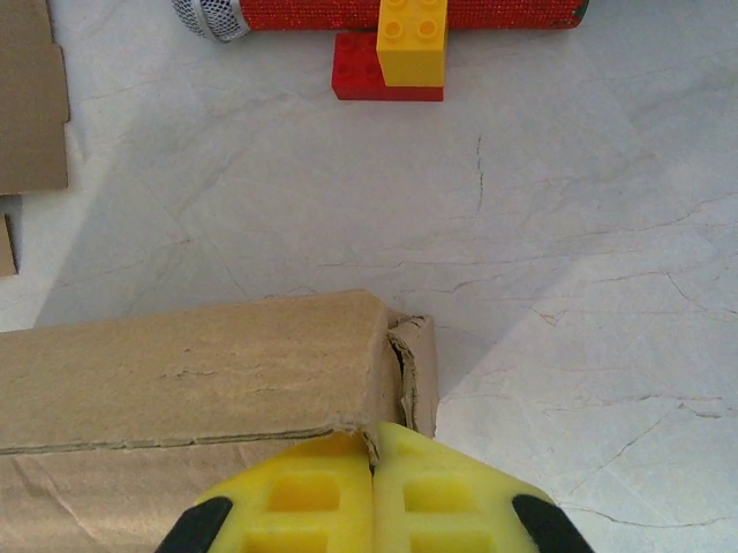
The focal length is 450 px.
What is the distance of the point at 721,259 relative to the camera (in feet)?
0.78

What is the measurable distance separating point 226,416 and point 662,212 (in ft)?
0.81

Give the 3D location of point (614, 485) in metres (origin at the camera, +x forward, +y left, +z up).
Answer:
(0.242, -0.135, -0.112)

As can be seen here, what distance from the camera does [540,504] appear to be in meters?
0.06

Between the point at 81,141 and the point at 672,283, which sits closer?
the point at 672,283

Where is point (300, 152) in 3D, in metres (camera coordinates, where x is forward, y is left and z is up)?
(0.280, 0.039, 0.078)

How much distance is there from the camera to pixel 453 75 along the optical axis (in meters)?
0.27

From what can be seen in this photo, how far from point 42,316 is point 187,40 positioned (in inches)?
8.32

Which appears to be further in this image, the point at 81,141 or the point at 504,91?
the point at 81,141

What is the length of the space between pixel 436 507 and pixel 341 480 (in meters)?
0.02

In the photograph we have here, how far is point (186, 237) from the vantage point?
29.2cm

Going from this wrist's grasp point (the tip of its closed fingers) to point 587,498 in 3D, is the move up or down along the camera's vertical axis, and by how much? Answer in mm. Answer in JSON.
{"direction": "down", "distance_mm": 85}

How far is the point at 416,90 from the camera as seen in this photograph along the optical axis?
255 mm

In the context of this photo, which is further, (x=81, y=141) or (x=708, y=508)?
(x=81, y=141)

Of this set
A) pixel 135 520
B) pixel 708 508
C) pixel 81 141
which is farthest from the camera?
pixel 81 141

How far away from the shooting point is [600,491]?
0.798 ft

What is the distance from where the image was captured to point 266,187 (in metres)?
0.28

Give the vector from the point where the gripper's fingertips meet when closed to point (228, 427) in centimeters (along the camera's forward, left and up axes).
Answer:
(0.6, 3.1, 0.2)

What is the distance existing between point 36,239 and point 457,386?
0.983ft

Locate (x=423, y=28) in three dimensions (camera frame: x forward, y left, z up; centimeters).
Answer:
(21.0, -2.8, 11.7)

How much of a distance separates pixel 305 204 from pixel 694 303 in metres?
0.22

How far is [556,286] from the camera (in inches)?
9.89

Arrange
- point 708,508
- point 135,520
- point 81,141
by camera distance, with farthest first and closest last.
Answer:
point 81,141
point 708,508
point 135,520

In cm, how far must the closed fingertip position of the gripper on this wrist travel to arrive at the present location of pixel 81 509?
8.1

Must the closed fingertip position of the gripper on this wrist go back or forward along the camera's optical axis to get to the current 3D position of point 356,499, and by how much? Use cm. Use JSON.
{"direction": "back", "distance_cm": 2.9}

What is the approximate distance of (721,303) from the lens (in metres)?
0.24

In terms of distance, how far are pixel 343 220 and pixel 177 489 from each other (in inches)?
7.54
